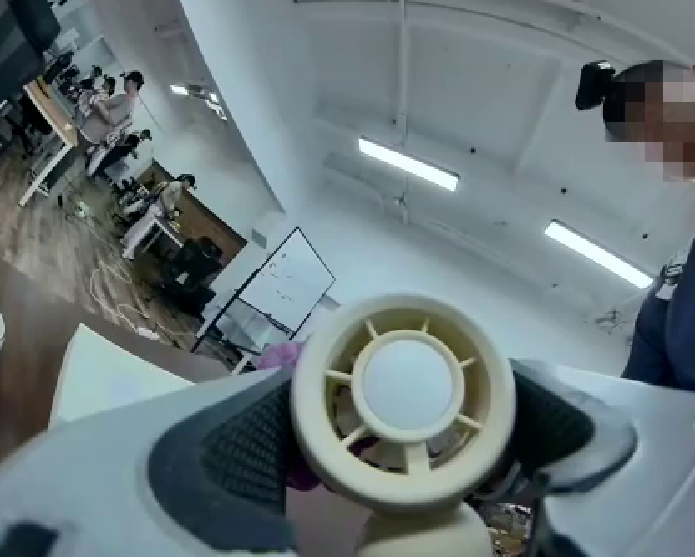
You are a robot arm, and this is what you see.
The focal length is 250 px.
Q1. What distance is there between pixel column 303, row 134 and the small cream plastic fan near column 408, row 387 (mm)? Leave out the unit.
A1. 3893

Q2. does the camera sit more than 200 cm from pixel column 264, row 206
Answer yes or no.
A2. yes

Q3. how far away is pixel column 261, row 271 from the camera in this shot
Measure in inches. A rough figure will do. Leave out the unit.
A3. 96

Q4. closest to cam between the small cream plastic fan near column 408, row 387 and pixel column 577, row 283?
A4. small cream plastic fan near column 408, row 387

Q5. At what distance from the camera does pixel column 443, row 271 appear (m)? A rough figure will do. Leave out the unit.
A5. 3.29

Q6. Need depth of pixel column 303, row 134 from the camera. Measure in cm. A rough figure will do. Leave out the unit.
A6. 330

